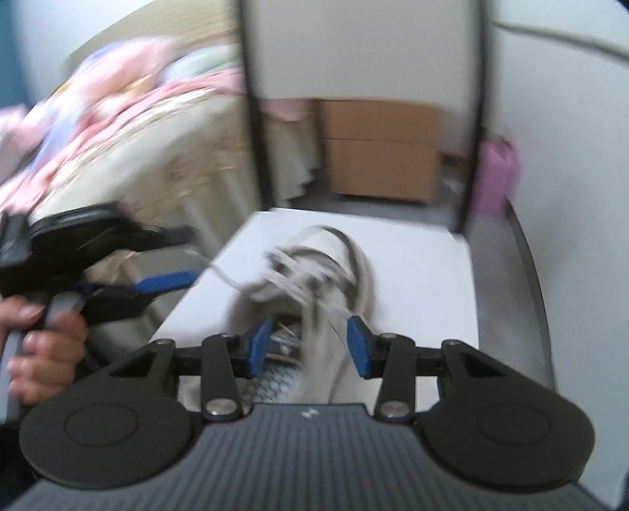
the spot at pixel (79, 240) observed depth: 16 centimeters
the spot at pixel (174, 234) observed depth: 21 centimeters
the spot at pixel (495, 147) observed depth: 87 centimeters
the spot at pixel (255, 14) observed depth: 30 centimeters
